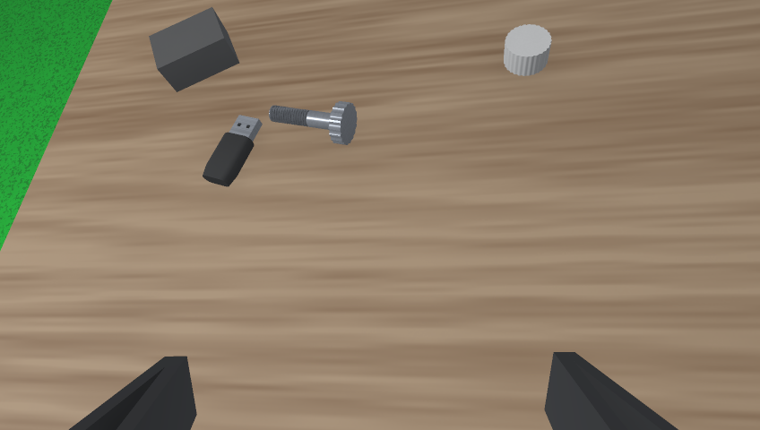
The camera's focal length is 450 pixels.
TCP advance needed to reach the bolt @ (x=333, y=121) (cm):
13
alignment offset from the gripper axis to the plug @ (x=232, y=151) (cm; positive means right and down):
[-7, -1]
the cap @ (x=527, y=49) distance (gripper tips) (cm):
17
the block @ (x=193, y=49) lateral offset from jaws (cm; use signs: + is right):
-9
